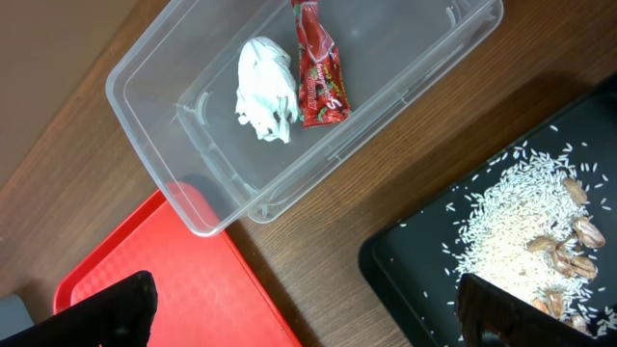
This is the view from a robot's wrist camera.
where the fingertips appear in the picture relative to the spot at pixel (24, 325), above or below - Above
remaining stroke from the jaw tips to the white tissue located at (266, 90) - 25.4 centimetres
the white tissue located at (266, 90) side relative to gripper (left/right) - Left
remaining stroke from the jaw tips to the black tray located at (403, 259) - 17.1 centimetres
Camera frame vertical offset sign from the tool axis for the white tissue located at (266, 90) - Up
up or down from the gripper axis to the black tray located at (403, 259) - Down
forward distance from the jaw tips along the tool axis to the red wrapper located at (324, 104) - 24.0 centimetres
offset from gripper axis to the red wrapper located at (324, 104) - Right by 1.7 centimetres; up by 0.3 centimetres
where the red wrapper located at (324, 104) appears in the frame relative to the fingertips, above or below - Above
